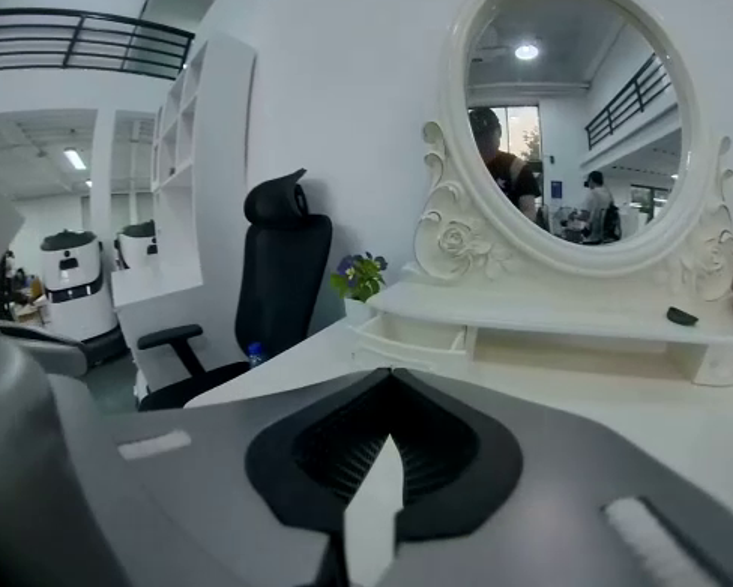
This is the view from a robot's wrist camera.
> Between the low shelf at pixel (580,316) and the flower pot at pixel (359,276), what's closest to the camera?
low shelf
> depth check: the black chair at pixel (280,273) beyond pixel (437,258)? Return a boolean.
True
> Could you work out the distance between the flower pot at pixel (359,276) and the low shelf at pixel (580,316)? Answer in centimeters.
39.2
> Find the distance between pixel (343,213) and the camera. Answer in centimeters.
63.4
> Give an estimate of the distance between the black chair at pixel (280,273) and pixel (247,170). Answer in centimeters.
62.0
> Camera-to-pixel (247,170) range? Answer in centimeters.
90.1
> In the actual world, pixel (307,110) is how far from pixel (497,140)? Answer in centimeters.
63.6
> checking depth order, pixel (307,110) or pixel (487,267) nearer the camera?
pixel (487,267)
